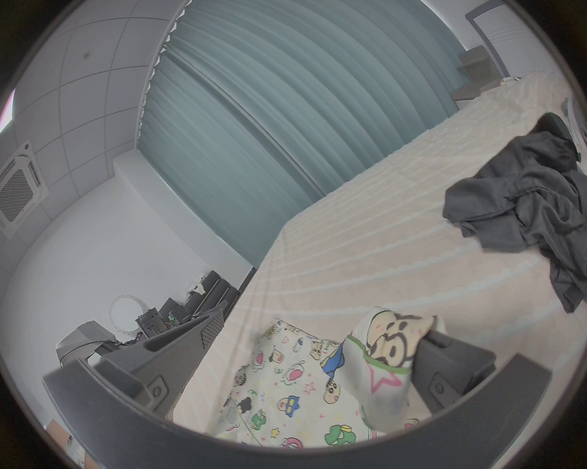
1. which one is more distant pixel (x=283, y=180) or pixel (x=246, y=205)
Pixel (x=246, y=205) is the more distant one.
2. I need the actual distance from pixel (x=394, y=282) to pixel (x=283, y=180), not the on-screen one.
About 4.3 feet.
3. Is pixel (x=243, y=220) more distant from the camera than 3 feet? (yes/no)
Yes
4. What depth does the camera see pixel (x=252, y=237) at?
It's 6.8 feet away.
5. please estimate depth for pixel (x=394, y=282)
0.9 feet from the camera.
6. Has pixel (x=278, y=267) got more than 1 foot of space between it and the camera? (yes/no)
Yes
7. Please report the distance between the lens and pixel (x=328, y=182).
Looks like 4.2 feet.
